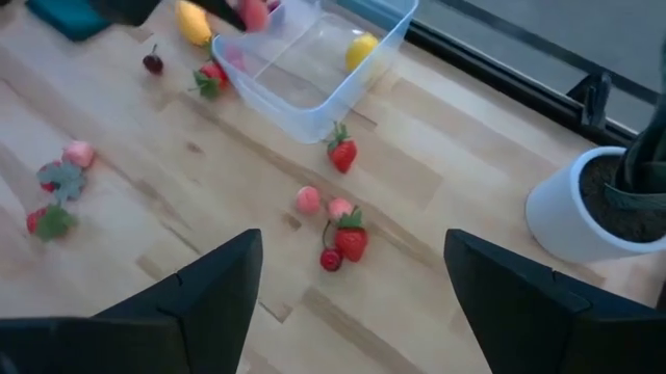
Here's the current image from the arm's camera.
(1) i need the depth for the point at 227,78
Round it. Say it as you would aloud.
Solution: Sixteen inches.
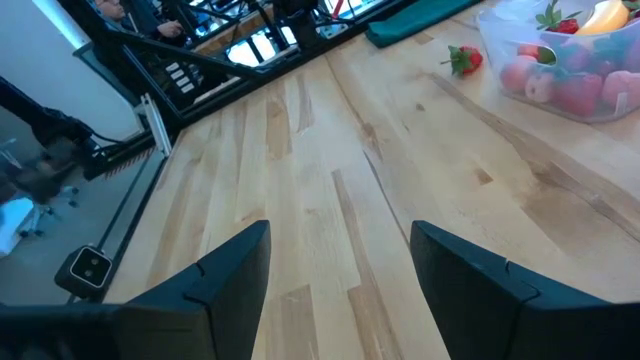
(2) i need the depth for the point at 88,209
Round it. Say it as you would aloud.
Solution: One hundred fourteen inches.
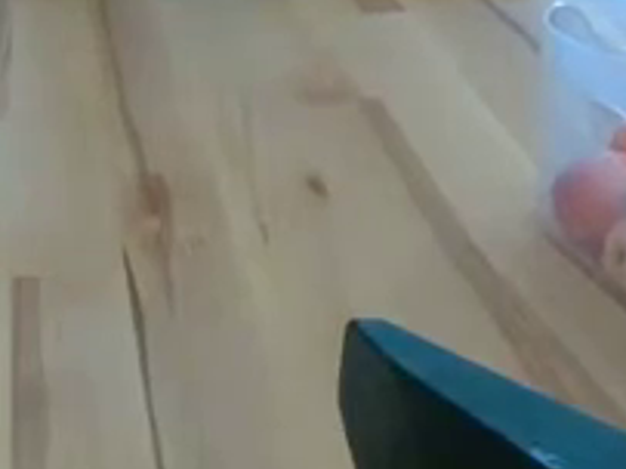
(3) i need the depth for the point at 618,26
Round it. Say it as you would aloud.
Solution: Twenty-two inches.
